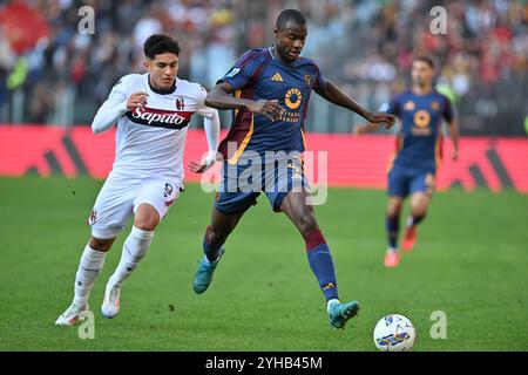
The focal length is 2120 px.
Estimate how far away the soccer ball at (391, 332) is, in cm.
1667.2
